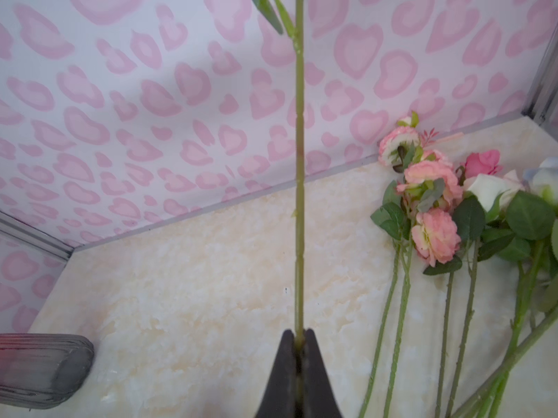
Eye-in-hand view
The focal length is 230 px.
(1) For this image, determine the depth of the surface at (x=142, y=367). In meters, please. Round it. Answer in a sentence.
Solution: In this image, the depth of the surface at (x=142, y=367) is roughly 0.41 meters.
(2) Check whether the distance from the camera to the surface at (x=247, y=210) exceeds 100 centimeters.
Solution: no
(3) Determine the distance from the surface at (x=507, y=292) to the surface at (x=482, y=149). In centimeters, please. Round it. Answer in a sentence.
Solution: The actual distance between the surface at (x=507, y=292) and the surface at (x=482, y=149) is close to 24 centimeters.
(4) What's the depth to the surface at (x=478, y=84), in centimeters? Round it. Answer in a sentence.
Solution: Seen from the camera, the surface at (x=478, y=84) lies at a depth of 38 centimeters.
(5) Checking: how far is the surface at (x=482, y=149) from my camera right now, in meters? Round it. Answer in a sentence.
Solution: The surface at (x=482, y=149) is at a depth of 0.38 meters.
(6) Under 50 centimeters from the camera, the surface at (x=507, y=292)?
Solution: yes
